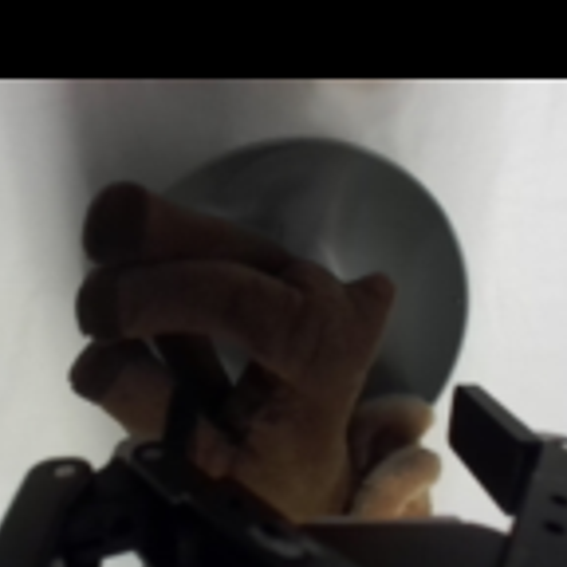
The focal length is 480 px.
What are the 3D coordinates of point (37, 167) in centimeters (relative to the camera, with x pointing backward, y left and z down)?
(-22.9, 12.0, -5.7)

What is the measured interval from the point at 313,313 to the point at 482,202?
196 mm

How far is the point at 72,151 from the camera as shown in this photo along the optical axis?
9.11 inches

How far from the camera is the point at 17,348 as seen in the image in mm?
247

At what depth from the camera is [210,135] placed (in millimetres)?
247

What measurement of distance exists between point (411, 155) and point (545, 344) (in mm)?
166

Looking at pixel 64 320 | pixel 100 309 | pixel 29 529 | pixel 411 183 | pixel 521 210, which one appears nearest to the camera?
pixel 29 529

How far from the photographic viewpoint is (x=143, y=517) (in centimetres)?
9.2

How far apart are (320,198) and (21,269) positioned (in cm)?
15.8

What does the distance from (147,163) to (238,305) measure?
0.137 m

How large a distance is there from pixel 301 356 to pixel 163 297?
0.044m

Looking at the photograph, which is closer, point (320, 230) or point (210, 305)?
point (210, 305)

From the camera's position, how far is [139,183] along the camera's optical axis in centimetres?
24.3

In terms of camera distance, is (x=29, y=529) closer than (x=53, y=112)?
Yes

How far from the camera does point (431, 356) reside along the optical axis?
245 mm

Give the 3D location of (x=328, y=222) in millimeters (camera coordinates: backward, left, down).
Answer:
(-257, -23, -31)

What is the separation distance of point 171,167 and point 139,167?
0.016 m

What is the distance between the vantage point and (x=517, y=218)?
0.305 metres

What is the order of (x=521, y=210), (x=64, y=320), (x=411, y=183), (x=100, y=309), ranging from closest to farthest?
(x=100, y=309) < (x=411, y=183) < (x=64, y=320) < (x=521, y=210)

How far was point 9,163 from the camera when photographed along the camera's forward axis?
225mm

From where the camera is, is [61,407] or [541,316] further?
[541,316]

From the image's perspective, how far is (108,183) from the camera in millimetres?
239

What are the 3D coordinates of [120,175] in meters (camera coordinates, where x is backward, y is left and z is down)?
(-0.240, 0.082, -0.054)
